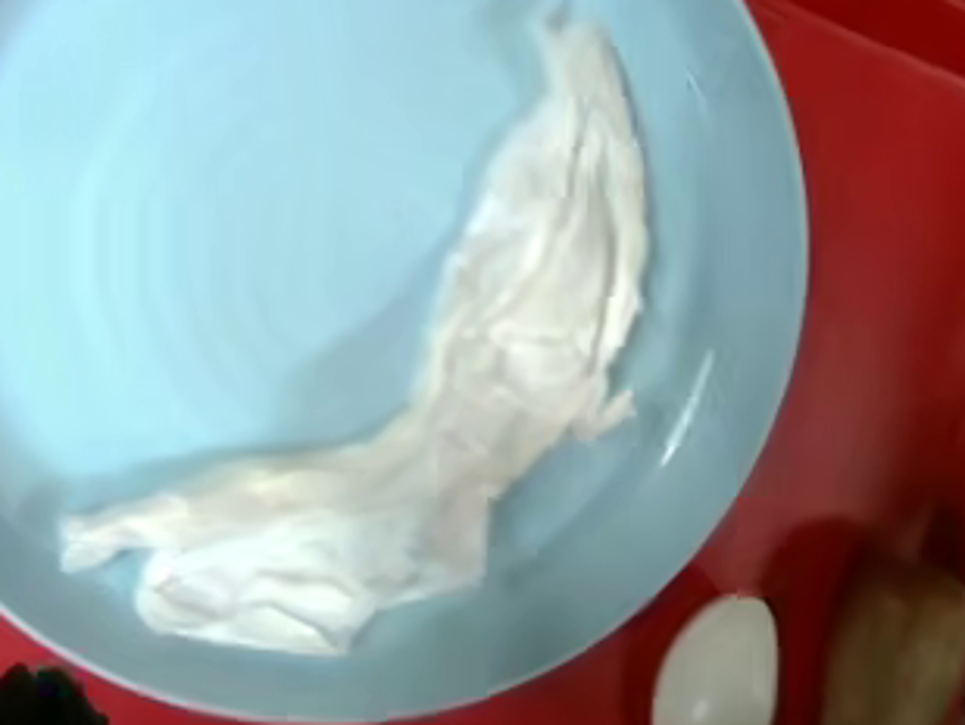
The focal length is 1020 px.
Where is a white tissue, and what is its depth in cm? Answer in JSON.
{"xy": [298, 542], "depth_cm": 21.4}
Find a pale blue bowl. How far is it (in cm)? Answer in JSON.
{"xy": [182, 89], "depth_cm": 19.3}
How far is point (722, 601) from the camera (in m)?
0.24
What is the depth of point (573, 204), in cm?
21.8
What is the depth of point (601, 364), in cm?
22.6
